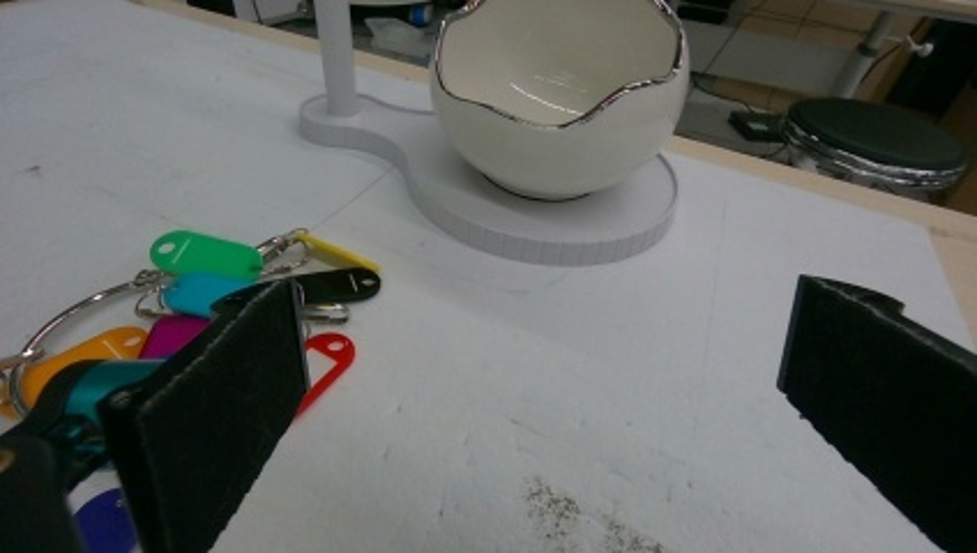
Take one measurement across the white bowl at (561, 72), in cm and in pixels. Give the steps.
Physical size ≈ 12.1 cm
Edge pixels: (434, 100), (683, 100)
Size in pixels = 683 − 434 = 249 px
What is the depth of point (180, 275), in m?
0.209
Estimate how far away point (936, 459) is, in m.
0.065
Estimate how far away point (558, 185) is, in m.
0.251
